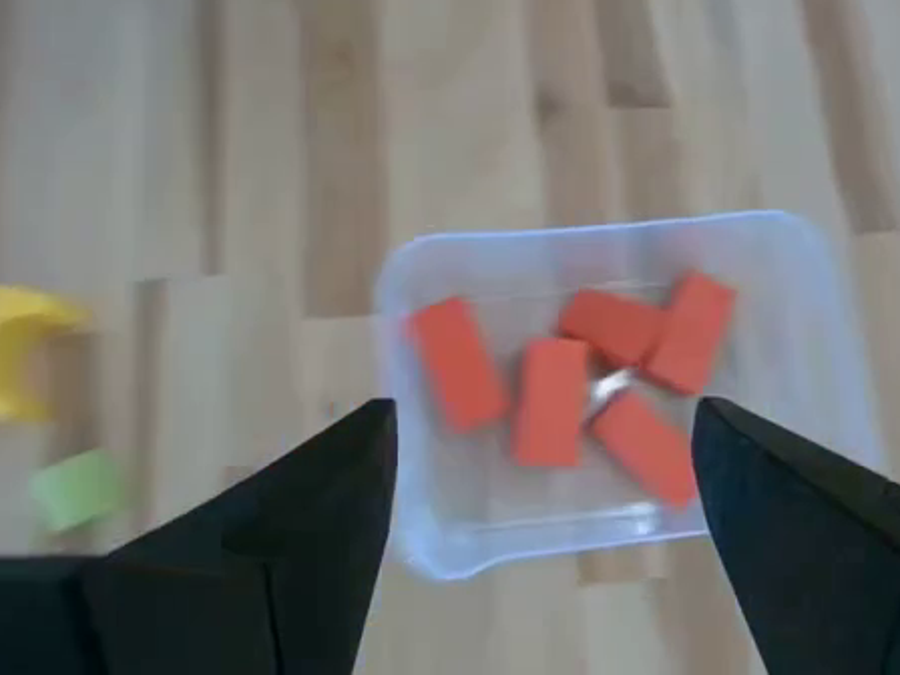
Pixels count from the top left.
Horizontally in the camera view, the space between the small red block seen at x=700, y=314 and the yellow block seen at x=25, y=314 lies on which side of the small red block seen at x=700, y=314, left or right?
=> left
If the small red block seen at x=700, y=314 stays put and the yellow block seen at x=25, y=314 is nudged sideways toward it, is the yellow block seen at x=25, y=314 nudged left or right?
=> right
